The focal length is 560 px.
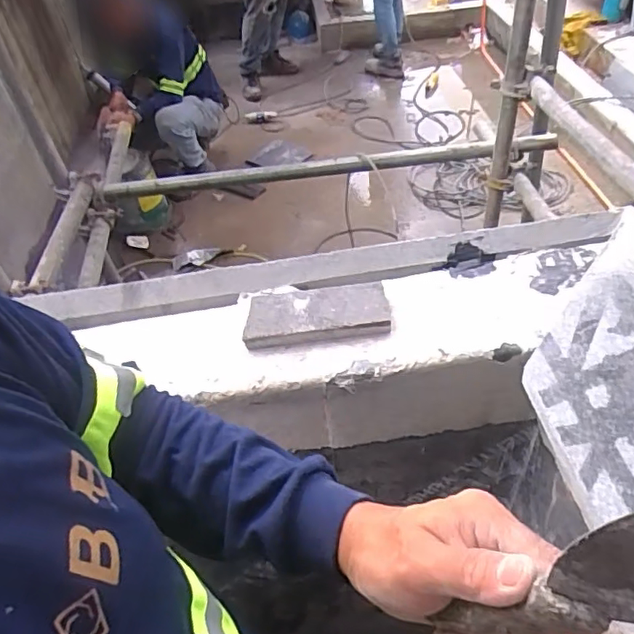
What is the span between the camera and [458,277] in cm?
62.8

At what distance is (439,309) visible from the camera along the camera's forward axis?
59.5 centimetres

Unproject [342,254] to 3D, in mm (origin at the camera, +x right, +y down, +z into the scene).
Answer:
(29, -72, 640)

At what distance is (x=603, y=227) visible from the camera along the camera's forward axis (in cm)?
63.8

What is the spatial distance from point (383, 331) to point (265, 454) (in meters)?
0.233

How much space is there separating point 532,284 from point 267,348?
0.972 ft

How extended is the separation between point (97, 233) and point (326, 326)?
4.434ft

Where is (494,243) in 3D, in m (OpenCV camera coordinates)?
(0.206, -0.086, 0.644)

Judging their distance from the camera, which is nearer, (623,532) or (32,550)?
(623,532)

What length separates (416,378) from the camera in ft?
1.812

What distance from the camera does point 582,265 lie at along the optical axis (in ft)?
2.045

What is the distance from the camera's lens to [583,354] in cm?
49.8

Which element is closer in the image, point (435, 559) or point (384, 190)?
point (435, 559)

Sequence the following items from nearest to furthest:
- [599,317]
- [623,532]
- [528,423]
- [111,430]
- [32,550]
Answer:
[623,532] → [32,550] → [111,430] → [599,317] → [528,423]

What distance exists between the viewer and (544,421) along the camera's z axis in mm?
466

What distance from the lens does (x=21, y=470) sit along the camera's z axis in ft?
0.775

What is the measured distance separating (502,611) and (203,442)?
21.5cm

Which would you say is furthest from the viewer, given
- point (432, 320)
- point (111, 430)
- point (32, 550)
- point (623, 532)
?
point (432, 320)

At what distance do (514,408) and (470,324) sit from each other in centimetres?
11.7

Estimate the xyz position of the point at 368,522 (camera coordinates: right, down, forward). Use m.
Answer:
(0.028, 0.113, 0.305)

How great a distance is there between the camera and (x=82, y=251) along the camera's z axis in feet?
5.572

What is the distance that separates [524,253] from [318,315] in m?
0.256

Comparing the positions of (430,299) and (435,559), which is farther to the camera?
(430,299)
